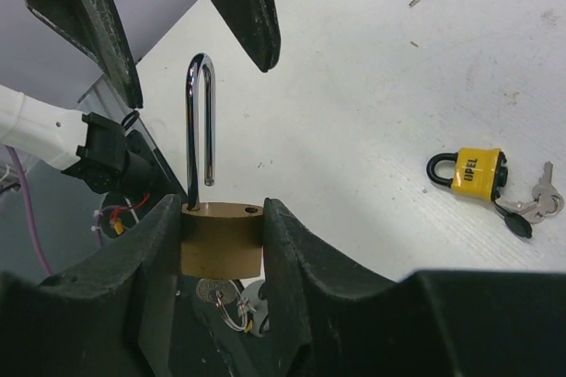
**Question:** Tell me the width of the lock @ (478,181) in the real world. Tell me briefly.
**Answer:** The lock @ (478,181) is roughly 0.045 m across.

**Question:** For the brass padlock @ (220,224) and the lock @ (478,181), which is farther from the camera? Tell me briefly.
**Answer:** For the brass padlock @ (220,224) versus the lock @ (478,181), the deeper object is the lock.

